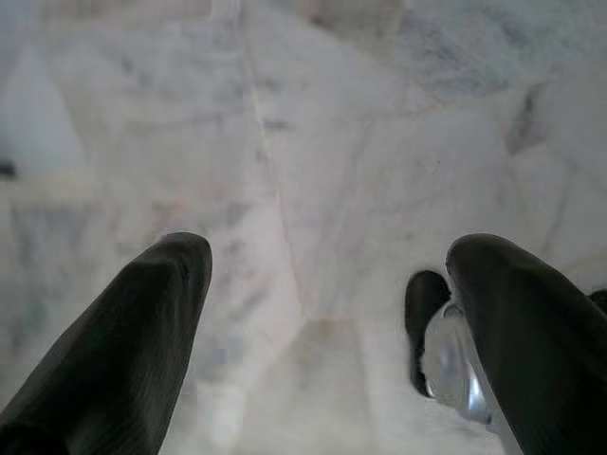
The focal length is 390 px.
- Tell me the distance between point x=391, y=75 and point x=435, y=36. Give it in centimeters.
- 9.3 cm
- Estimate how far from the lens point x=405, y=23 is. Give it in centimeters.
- 61.5 cm
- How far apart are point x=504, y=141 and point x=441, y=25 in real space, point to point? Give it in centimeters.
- 21.3 cm
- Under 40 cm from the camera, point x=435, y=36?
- no
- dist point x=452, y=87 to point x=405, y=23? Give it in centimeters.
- 13.1 cm
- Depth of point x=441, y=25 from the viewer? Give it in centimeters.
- 60.9 cm
